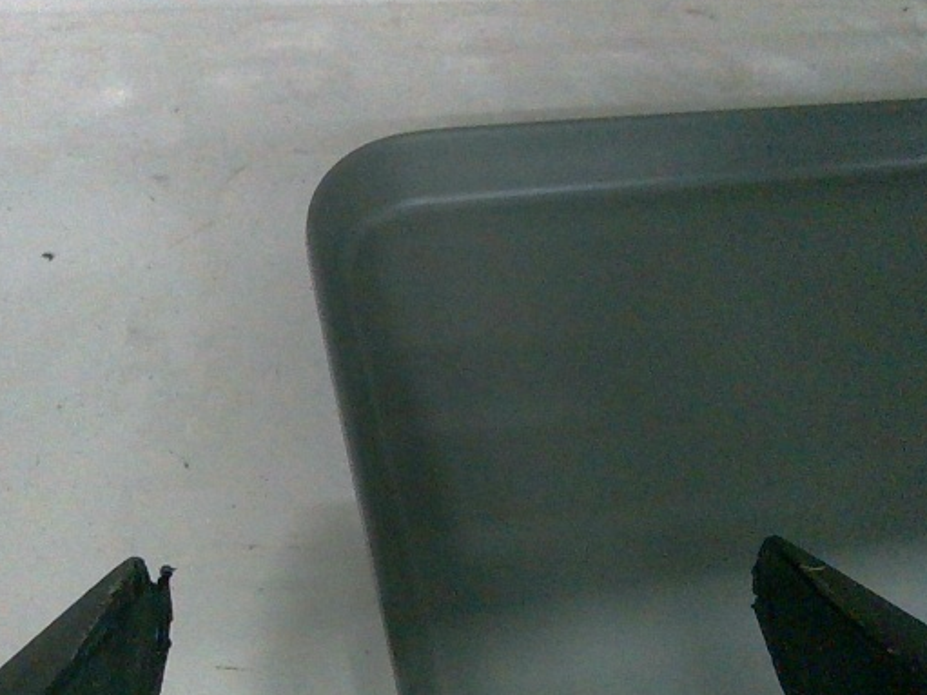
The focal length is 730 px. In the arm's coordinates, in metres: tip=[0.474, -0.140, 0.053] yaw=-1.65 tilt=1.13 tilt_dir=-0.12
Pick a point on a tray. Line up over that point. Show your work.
Tray: at (526, 343)
Going straight down, the gripper lands at: (417, 627)
Error right in the picture ≈ 0.029 m
Error up in the picture ≈ 0.066 m
Picture right, in the arm's axes = (cos(yaw), sin(yaw)) = (cos(-1.65), sin(-1.65)) = (-0.079, -0.997)
Picture up, in the arm's axes = (-sin(yaw), cos(yaw)) = (0.997, -0.079)
Move = error right × picture right + error up × picture up = 0.029 × (-0.079, -0.997) + 0.066 × (0.997, -0.079) = (0.064, -0.034) m
New position = tip + move = (0.474, -0.140) + (0.064, -0.034) = (0.538, -0.174) m
Length of the move = √(0.064² + (-0.034)²) = 0.072 m
Lined up before the move (within 0.02 m)? 0.072 ≥ 0.02, so no
